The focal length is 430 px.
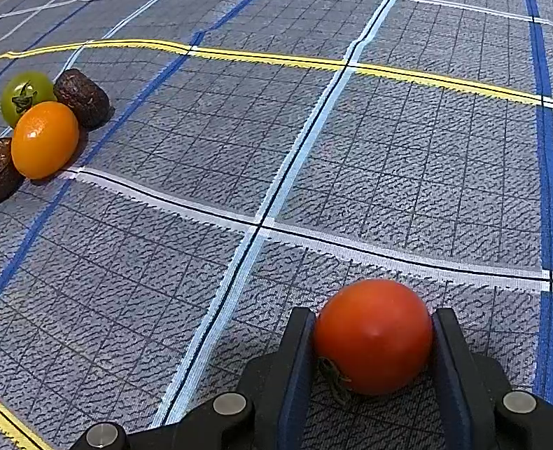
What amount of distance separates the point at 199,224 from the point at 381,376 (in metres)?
0.09

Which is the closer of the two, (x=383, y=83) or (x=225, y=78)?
(x=383, y=83)

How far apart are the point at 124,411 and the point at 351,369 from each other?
75 mm

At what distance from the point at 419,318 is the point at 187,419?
6.0 cm

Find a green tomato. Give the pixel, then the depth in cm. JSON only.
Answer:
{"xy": [25, 94], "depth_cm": 21.3}

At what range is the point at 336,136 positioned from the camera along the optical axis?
0.18 m

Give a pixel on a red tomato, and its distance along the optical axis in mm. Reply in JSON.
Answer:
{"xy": [374, 331], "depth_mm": 98}

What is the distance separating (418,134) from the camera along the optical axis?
17.5 centimetres

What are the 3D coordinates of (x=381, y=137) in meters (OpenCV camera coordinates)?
(0.044, -0.037, 0.177)

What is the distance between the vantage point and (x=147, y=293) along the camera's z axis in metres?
0.15

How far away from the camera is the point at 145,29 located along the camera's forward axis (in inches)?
11.50

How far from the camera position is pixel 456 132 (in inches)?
6.79

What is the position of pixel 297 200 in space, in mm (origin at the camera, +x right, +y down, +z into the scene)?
(8, -9, 162)

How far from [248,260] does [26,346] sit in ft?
0.32

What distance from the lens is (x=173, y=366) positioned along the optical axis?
0.13m

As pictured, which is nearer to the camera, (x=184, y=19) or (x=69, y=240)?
(x=69, y=240)

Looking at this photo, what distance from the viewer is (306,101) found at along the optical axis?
0.660ft

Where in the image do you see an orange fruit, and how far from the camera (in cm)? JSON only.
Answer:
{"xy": [45, 139], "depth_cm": 18.5}

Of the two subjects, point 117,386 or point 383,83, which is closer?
point 117,386

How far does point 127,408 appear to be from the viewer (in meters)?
0.12
